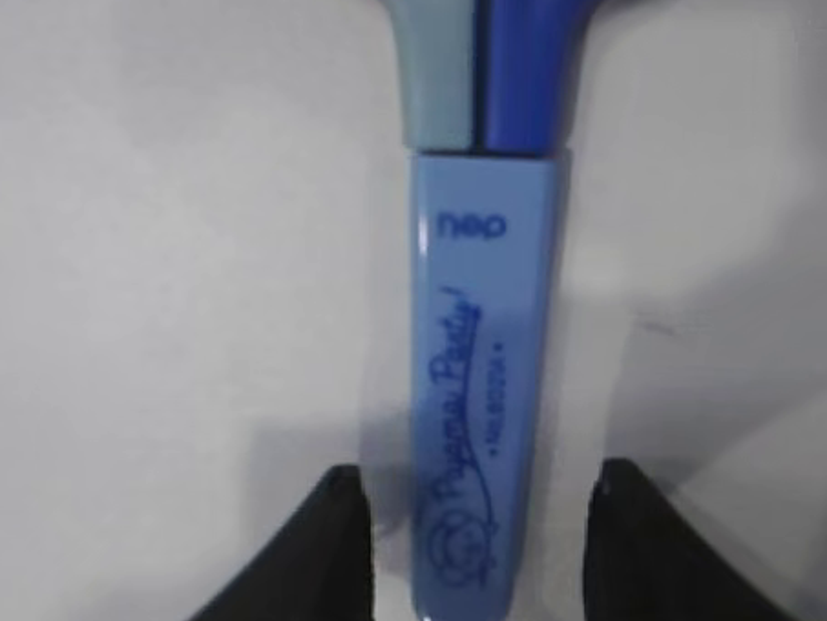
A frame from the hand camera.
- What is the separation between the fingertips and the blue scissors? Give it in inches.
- 2.4 inches
